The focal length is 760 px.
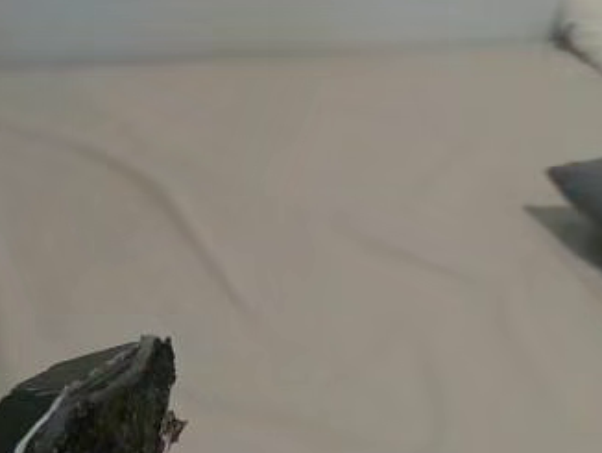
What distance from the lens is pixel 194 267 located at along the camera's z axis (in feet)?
2.286

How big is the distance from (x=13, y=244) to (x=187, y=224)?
161 mm

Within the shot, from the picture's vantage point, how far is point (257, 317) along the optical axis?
0.636 meters

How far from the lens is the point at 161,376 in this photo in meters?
0.105

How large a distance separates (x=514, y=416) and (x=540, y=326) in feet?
0.378

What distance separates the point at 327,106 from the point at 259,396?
1.711 feet

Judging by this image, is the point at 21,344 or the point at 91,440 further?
the point at 21,344

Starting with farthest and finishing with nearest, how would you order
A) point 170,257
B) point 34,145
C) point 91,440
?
1. point 34,145
2. point 170,257
3. point 91,440

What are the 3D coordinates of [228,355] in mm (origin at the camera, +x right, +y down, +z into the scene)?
(-57, 102, 593)

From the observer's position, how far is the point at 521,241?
0.756 metres

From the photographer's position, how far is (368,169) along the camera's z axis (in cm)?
86.2

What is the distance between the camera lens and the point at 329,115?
0.970m

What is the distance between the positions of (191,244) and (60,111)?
1.087 feet

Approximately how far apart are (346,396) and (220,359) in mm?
104

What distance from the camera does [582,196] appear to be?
74.1 centimetres

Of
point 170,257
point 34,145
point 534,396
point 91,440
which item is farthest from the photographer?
point 34,145

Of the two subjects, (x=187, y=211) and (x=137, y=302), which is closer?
(x=137, y=302)

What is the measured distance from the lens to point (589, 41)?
1183 millimetres

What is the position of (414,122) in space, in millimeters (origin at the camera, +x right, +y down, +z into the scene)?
(143, -128, 959)

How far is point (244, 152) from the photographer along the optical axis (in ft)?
2.900

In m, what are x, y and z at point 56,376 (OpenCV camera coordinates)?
(-0.028, 0.017, 0.088)

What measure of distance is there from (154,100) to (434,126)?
35.7 cm
